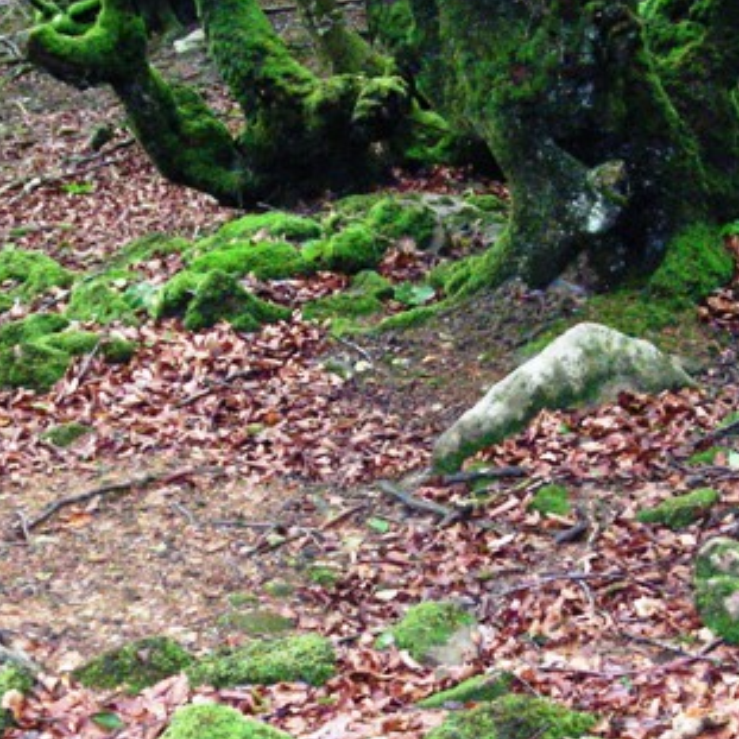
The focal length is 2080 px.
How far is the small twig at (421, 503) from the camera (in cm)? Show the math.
Edge pixels: (375, 484), (459, 516)
True size: about 22.4 cm
Size in pixels = sqrt((459 - 375)^2 + (516 - 484)^2) = 90 px
Distance from the camera = focal length * true size / size in pixels = 2080 * 22.4 / 90 = 517.7 cm
